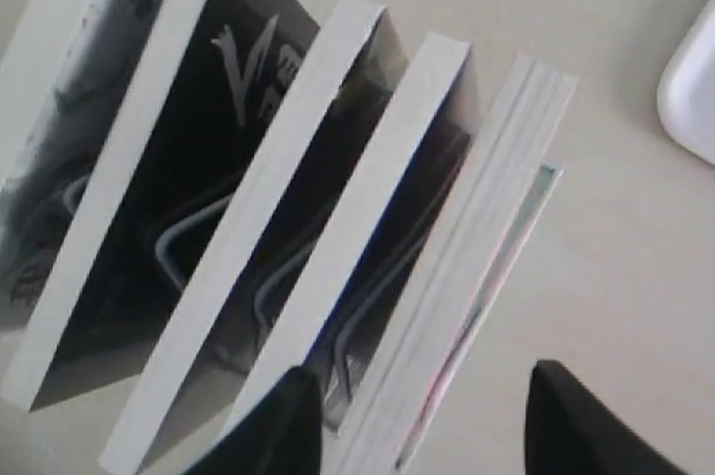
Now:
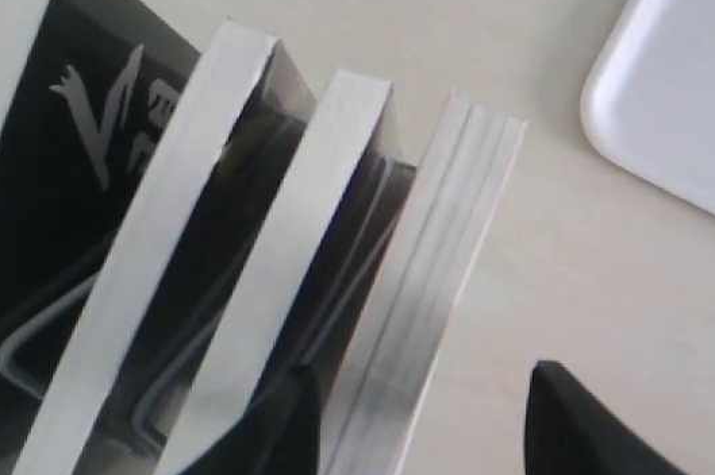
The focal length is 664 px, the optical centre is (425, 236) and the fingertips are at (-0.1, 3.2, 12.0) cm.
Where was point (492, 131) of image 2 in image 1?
[548, 86]
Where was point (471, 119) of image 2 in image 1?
[532, 75]
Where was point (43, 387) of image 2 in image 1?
[184, 283]
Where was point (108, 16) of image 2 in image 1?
out of view
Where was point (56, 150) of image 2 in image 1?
[210, 91]
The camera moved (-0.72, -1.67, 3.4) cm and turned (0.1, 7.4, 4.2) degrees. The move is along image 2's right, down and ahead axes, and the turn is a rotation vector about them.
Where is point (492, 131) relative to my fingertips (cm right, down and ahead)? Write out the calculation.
Same point in image 1: (548, 86)
Lens distortion: small
With the camera's turn undone = (548, 86) rotated by (-0.1, -7.4, -4.2) degrees = (450, 84)
Disparity in y = 84 - 131 = -47 px
Pixels from centre = 84 - 236 = -152 px
Depth = (focal length · move down - pixels from centre · move ahead) / disparity = (664 · (-1.67) - (-152) · 3.4) / (-47) = (-1108.88 - (-516.8)) / (-47) = -592.08 / (-47) = 12.6 cm
Right of the camera = (x - centre x) · depth / focal length = (492 - 425) · 12.6 / 664 = 1.3 cm
Down from the camera = (y - centre y) · depth / focal length = (131 - 236) · 12.6 / 664 = -2.0 cm
From the fingertips = (right, down, depth) - fingertips = (1.3, -2.0, 12.6) - (-0.1, 3.2, 12.0) = (1.4, -5.2, 0.6) cm
Would the fingertips close on that exact spot? no
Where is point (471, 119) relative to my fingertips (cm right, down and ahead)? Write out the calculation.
Same point in image 1: (532, 75)
Lens distortion: small
With the camera's turn undone = (532, 75) rotated by (-0.1, -7.4, -4.2) degrees = (434, 74)
Disparity in y = 74 - 119 = -45 px
Pixels from centre = 74 - 236 = -162 px
Depth = (focal length · move down - pixels from centre · move ahead) / disparity = (664 · (-1.67) - (-162) · 3.4) / (-45) = (-1108.88 - (-550.8)) / (-45) = -558.08 / (-45) = 12.4 cm
Right of the camera = (x - centre x) · depth / focal length = (471 - 425) · 12.4 / 664 = 0.9 cm
Down from the camera = (y - centre y) · depth / focal length = (119 - 236) · 12.4 / 664 = -2.2 cm
From the fingertips = (right, down, depth) - fingertips = (0.9, -2.2, 12.4) - (-0.1, 3.2, 12.0) = (1.0, -5.4, 0.4) cm
Would the fingertips close on that exact spot? no
